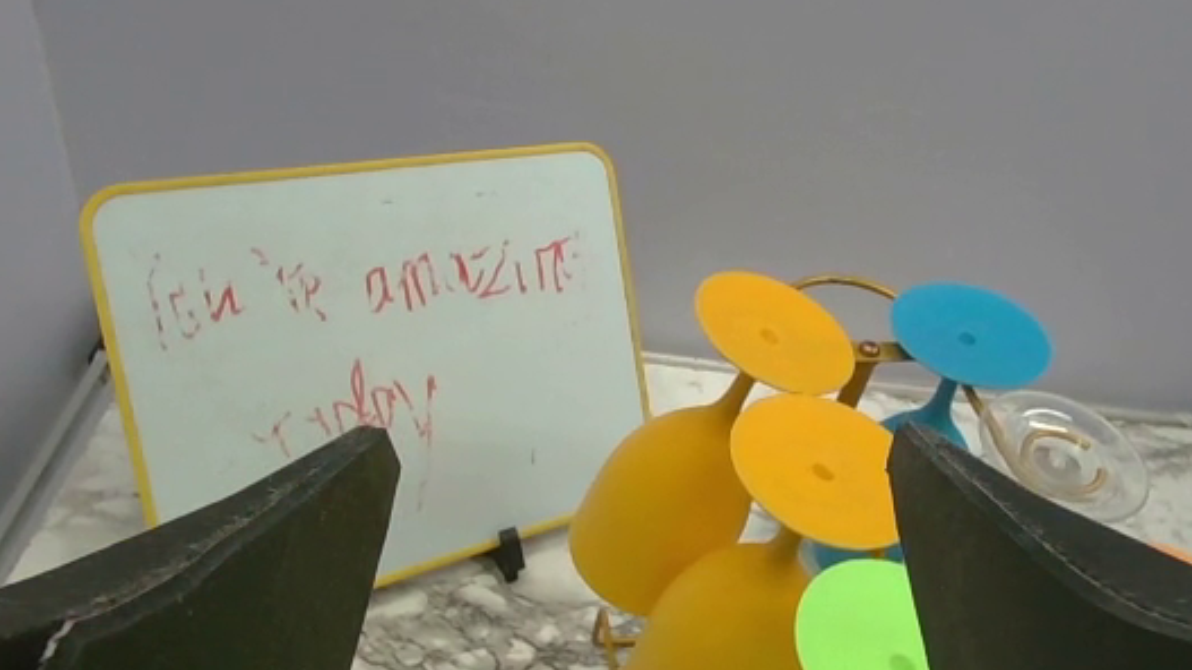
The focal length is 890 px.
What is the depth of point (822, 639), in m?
0.270
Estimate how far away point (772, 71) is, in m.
0.705
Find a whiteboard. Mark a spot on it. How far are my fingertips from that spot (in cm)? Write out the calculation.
Where the fingertips would meet: pixel (643, 445), depth ≈ 14.9 cm
Whiteboard: pixel (437, 299), depth ≈ 60.9 cm
Forward = object depth − fingertip depth = 60.9 − 14.9 = 46.0 cm
Right of the fingertips ≈ -16.2 cm
Down from the fingertips ≈ -4.1 cm
Total distance = √(forward² + right² + down²) = √(46.0² + (-16.2)² + (-4.1)²) = 48.9 cm
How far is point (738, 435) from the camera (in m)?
0.330
